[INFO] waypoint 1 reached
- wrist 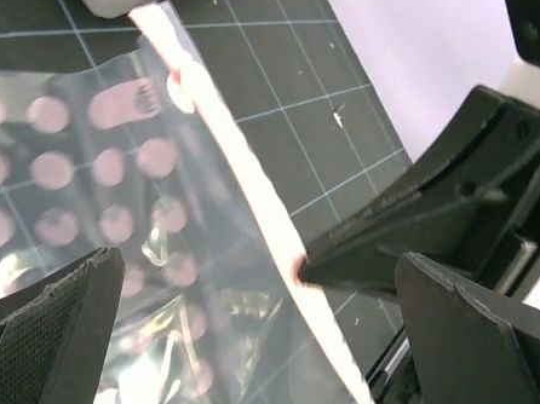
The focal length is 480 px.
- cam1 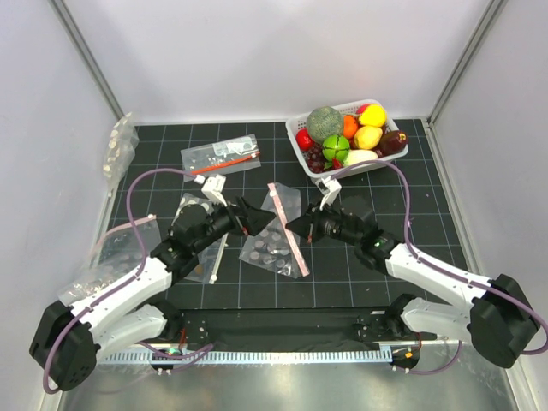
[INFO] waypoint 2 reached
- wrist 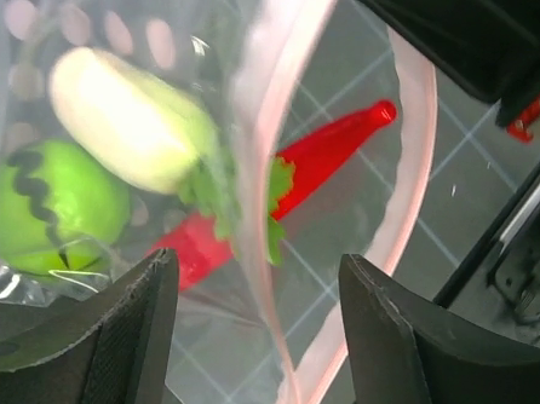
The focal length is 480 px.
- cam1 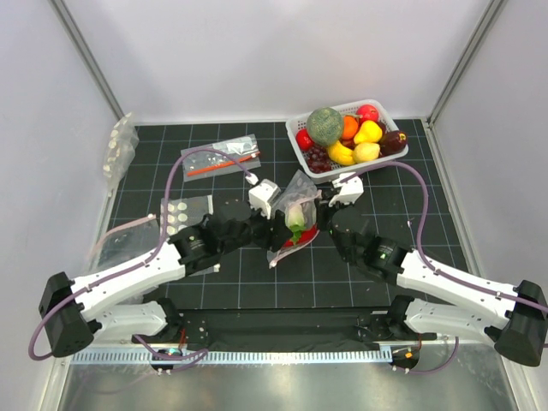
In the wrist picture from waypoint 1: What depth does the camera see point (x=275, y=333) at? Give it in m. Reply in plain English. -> Roughly 0.411 m.
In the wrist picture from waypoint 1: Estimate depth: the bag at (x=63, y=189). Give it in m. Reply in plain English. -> The bag at (x=63, y=189) sits about 0.325 m away.
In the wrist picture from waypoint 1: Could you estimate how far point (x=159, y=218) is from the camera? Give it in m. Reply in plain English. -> 0.370 m from the camera.
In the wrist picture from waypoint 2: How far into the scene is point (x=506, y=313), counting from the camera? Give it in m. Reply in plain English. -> Somewhere near 0.407 m.
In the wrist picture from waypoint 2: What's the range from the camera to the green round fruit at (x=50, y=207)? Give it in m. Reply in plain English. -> It's roughly 0.240 m from the lens.
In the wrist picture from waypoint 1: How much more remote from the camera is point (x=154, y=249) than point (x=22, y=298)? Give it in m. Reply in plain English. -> Point (x=154, y=249) is 0.252 m farther back.
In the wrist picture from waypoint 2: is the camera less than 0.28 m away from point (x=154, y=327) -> yep
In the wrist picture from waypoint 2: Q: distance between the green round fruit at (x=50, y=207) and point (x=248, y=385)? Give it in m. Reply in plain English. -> Approximately 0.182 m.
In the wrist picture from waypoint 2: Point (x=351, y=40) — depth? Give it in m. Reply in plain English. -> Somewhere near 0.429 m.
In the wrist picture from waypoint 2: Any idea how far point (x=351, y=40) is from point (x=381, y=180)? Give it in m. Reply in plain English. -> Just about 0.132 m.
